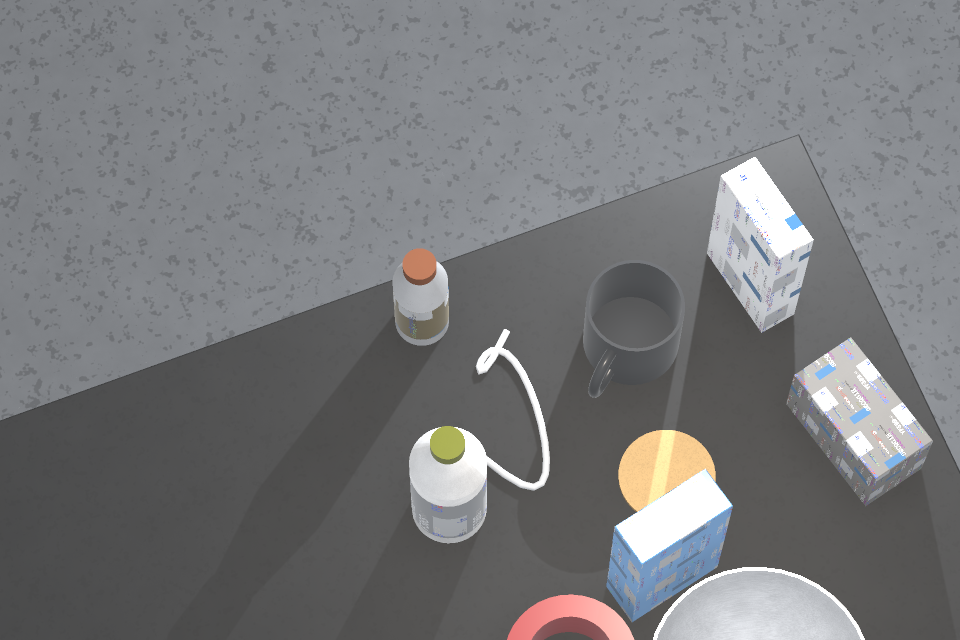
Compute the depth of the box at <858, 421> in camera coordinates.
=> 2.62 m
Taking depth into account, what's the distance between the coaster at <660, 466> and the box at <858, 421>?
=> 0.19 m
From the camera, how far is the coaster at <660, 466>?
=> 2.68 m
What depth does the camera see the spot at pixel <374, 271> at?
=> 3.59 m
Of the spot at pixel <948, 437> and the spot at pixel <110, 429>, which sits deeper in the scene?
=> the spot at pixel <948, 437>
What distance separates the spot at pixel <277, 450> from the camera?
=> 2.69 m
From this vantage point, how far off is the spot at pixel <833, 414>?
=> 2.62 m
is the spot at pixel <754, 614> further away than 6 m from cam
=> nope
